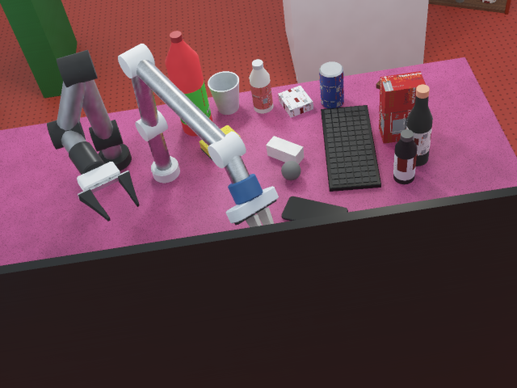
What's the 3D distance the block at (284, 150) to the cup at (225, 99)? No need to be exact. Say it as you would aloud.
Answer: Twenty-five centimetres.
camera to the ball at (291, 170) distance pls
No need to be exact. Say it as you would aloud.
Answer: One hundred sixty-eight centimetres.
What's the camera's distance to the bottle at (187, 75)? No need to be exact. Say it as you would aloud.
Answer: One hundred seventy-one centimetres.
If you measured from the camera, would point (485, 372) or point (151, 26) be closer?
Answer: Point (485, 372).
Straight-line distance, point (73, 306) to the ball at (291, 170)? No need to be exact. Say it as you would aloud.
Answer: Sixty-four centimetres.
